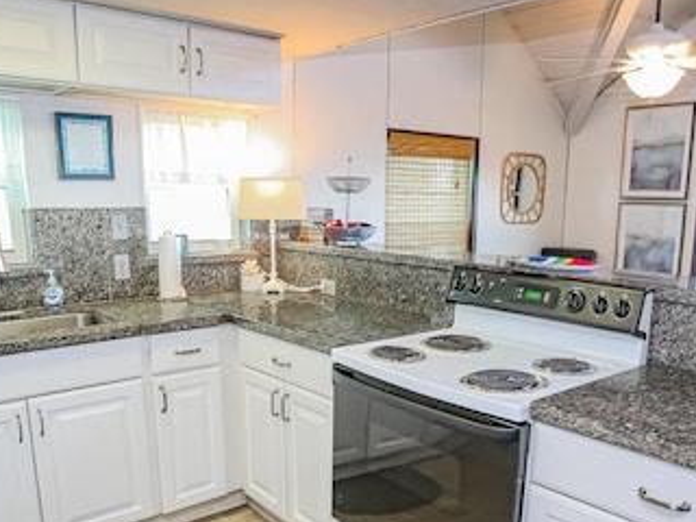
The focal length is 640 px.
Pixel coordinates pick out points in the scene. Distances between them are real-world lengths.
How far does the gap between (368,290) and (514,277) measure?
34.9 inches

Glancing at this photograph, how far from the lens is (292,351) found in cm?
239

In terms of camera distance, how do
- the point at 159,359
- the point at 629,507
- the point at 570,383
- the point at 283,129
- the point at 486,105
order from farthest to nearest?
the point at 486,105 > the point at 283,129 > the point at 159,359 > the point at 570,383 > the point at 629,507

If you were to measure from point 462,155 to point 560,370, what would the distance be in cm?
330

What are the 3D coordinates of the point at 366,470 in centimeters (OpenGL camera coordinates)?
(6, -68, -200)

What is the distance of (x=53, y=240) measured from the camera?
2.89 metres

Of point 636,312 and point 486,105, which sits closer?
point 636,312

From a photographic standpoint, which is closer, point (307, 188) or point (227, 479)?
point (227, 479)

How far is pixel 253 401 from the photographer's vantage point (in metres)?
2.64

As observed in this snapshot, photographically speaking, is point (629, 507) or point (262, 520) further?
point (262, 520)

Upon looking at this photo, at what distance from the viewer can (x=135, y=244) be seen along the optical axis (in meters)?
3.11

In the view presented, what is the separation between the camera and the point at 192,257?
3.24m

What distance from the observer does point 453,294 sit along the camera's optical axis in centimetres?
241

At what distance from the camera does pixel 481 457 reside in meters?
1.61

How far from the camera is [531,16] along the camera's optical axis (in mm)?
4992

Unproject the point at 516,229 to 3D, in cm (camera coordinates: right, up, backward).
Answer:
(147, 25, -554)

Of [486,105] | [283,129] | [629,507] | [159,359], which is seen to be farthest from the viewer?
[486,105]

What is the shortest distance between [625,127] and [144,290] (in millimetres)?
4364

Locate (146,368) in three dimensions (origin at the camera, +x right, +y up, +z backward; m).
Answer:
(-0.78, -0.43, -2.53)

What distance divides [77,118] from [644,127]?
450 cm

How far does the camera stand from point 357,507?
205 cm

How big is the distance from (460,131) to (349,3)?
8.31 feet

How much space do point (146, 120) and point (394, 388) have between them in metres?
1.94
